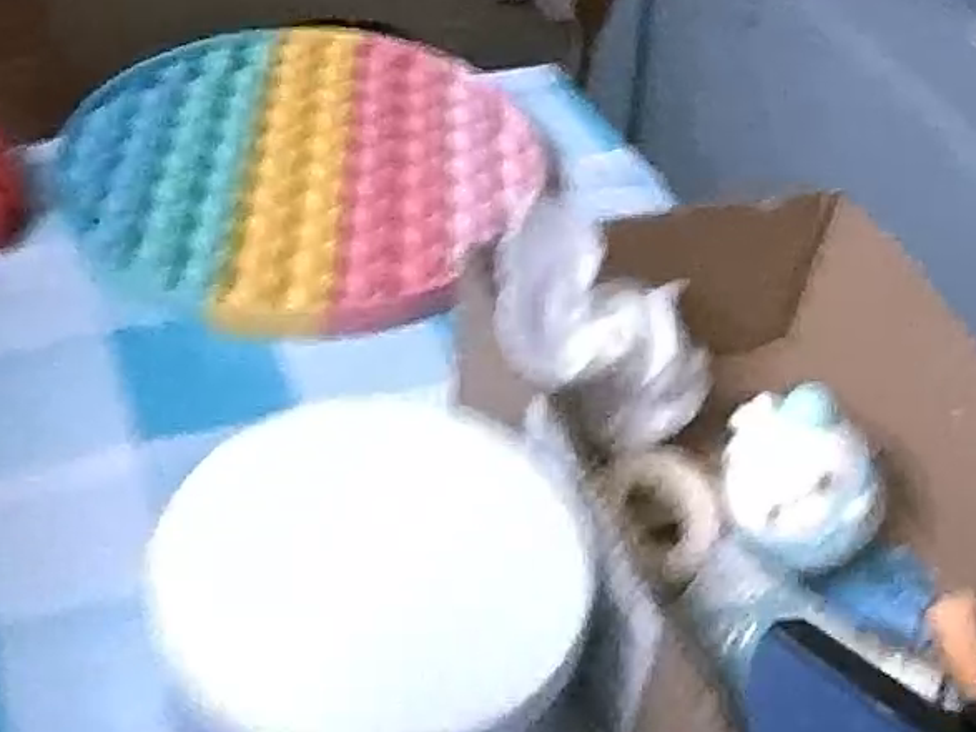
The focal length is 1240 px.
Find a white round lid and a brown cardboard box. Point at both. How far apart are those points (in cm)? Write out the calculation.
White round lid: pixel (368, 583), depth ≈ 25.7 cm
Brown cardboard box: pixel (802, 290), depth ≈ 39.4 cm
Gap in the image plane ≈ 15.9 cm
Depth gap = 39.4 - 25.7 = 13.7 cm
Straight-line distance = √(gap in the image plane² + depth gap²) = √(15.9² + 13.7²) = 21.0 cm
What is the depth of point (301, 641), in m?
0.246
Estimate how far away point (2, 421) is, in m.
0.383
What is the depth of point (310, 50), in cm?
53.7
